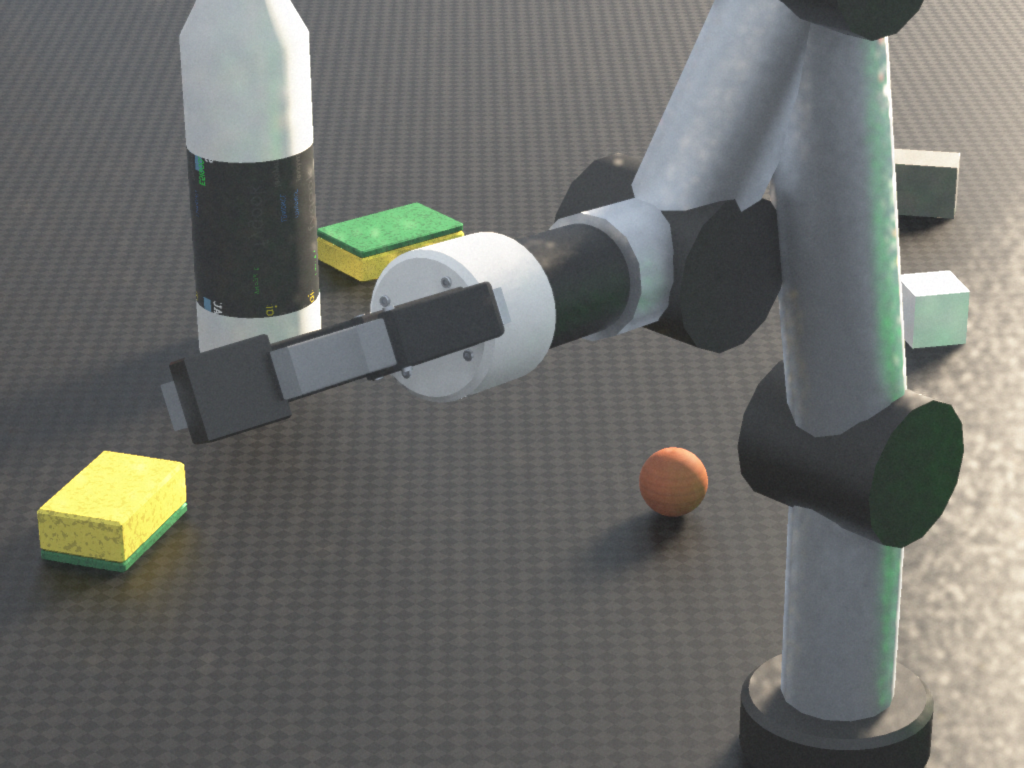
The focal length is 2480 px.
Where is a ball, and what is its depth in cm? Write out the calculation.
Position in the image: (673, 482)
Edge pixels: (639, 482), (707, 482)
Size in pixels = 707 - 639 = 68 px
Actual size ≈ 4.2 cm
Depth = focal length * actual size / size in pixels = 2480 * 4.2 / 68 = 153.2 cm
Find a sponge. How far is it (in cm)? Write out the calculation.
Position in the image: (112, 511)
Edge pixels: (77, 475), (147, 548)
Size in pixels = sqrt((147 - 77)^2 + (548 - 475)^2) = 101 px
Actual size ≈ 6.5 cm
Depth = focal length * actual size / size in pixels = 2480 * 6.5 / 101 = 159.6 cm
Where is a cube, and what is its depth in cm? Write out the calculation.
Position in the image: (228, 390)
Edge pixels: (217, 348), (243, 431)
Size in pixels = sqrt((243 - 217)^2 + (431 - 348)^2) = 87 px
Actual size ≈ 3.2 cm
Depth = focal length * actual size / size in pixels = 2480 * 3.2 / 87 = 91.2 cm
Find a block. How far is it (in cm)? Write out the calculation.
Position in the image: (934, 309)
Edge pixels: (934, 272), (938, 345)
Size in pixels = sqrt((938 - 934)^2 + (345 - 272)^2) = 73 px
Actual size ≈ 5.4 cm
Depth = focal length * actual size / size in pixels = 2480 * 5.4 / 73 = 183.5 cm
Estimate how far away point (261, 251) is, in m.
1.721
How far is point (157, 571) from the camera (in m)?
1.488
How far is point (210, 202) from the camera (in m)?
1.713
